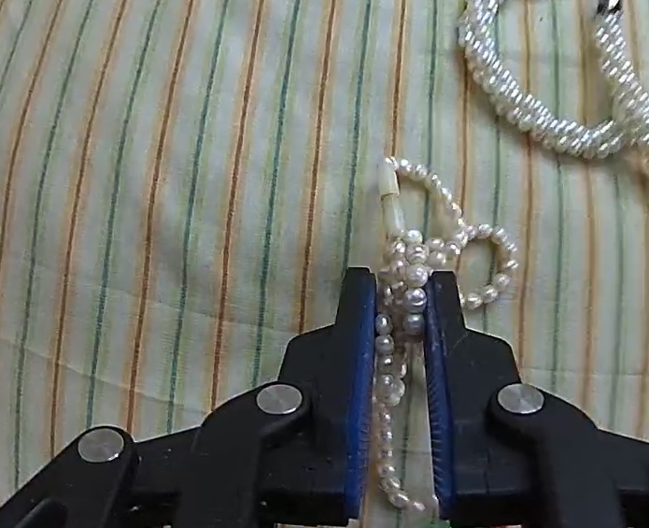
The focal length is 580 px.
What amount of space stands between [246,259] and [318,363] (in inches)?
1.63

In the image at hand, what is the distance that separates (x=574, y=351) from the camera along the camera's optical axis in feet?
0.452

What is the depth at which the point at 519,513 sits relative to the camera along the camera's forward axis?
2.86 inches

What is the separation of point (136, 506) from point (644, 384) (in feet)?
0.425

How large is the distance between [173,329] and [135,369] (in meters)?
0.013

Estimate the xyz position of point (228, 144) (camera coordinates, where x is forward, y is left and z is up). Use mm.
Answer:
(131, 23, 27)

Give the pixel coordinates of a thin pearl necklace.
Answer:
(393, 383)

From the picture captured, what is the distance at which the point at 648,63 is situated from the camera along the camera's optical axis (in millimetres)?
148

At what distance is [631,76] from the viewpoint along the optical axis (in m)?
0.136

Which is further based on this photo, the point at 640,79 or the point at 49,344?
the point at 640,79

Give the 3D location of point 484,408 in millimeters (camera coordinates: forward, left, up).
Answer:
(85, -24, -23)

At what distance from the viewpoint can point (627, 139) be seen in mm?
141

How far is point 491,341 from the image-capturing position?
99 millimetres

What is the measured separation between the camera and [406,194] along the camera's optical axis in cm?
13.6

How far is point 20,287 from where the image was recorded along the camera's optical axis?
0.402 ft

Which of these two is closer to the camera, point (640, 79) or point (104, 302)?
point (104, 302)
